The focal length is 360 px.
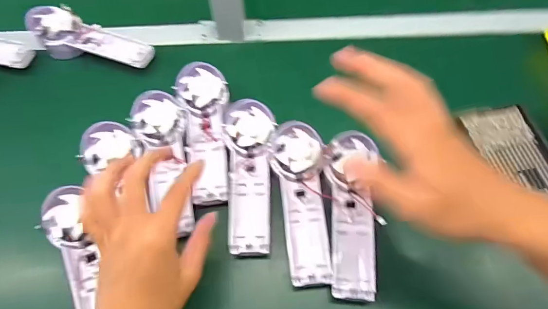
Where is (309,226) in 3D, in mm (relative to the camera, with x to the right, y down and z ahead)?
(39, 81, 406)

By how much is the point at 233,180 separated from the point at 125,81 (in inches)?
10.12

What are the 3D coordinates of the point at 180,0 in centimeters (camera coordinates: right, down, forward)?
(-27.1, -44.5, 105.0)

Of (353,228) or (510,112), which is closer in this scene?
(353,228)

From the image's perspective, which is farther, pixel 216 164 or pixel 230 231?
pixel 216 164

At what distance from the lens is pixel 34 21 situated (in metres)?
0.512

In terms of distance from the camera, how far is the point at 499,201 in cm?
25.0

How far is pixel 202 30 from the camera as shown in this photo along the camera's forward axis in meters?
0.561

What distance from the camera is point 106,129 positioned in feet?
1.418

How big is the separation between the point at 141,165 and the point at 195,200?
0.394 ft

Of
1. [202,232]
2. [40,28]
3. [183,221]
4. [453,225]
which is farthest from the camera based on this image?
[40,28]

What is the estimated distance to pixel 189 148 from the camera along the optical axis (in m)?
0.443

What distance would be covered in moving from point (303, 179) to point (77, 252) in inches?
10.12

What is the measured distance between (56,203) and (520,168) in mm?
534

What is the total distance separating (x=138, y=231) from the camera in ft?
0.965

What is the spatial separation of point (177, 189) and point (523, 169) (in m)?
0.399

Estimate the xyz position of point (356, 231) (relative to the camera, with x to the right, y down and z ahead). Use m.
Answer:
(0.090, 0.083, 0.395)

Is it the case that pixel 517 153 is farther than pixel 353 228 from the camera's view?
Yes

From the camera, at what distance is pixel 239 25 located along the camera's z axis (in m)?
0.533

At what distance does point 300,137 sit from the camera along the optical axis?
0.421 m

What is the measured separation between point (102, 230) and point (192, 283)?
88mm

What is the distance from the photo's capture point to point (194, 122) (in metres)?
0.462

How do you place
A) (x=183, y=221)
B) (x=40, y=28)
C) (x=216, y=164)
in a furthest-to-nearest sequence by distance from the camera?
1. (x=40, y=28)
2. (x=216, y=164)
3. (x=183, y=221)
